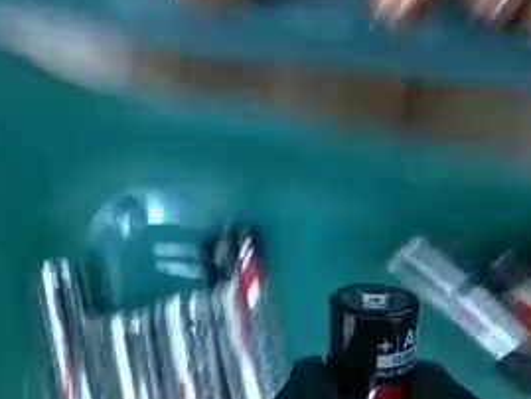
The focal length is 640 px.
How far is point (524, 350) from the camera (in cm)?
15.5
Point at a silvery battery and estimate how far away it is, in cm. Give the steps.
Position in the image: (72, 336)
Endpoints: (49, 364), (106, 356)
Span in the image = sqrt((106 - 49)**2 + (364 - 356)**2) = 58 px
Real span ~ 1.4 cm
Distance from the camera = focal length * real span / span in the image = 640 * 1.4 / 58 = 15.4 cm
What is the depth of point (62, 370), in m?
0.153
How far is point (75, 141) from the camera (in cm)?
15.0
